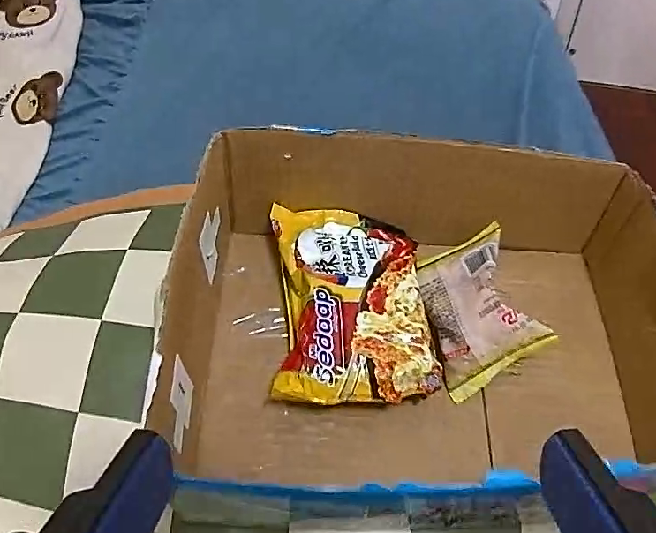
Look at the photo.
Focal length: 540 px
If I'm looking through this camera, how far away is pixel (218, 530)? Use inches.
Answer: 12.1 in
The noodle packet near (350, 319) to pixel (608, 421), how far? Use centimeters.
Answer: 21.0 cm
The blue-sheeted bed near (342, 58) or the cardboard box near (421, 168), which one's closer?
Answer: the cardboard box
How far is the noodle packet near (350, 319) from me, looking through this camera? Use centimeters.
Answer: 35.5 cm
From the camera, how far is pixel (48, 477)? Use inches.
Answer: 12.5 in
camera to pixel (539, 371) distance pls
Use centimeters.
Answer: 37.9 cm
